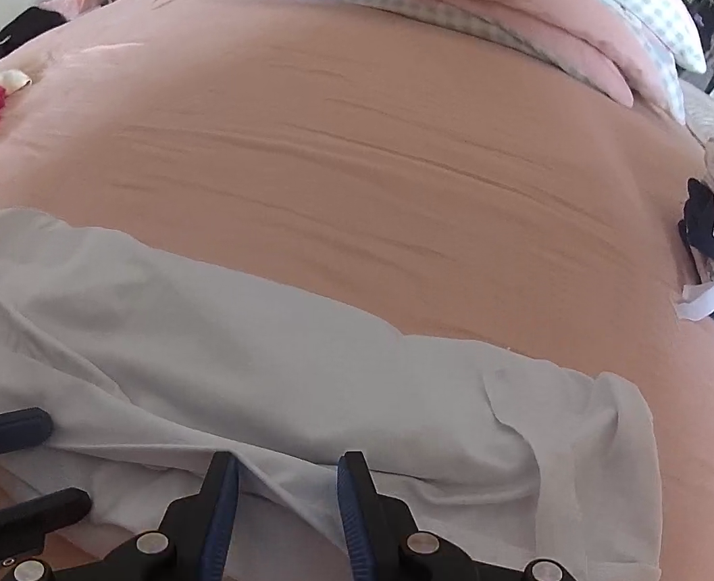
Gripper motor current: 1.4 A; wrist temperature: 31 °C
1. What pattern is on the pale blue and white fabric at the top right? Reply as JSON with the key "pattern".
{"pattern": "checked"}
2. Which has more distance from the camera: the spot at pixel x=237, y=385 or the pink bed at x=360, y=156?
the pink bed at x=360, y=156
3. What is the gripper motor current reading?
The gripper motor current is 1.4 A.
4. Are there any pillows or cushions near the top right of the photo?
Yes, there are.
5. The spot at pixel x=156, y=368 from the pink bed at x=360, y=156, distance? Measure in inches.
8.6 in
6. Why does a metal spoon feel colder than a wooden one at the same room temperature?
Metal conducts heat away from your hand faster than wood does.
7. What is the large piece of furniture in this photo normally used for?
Sleeping or resting
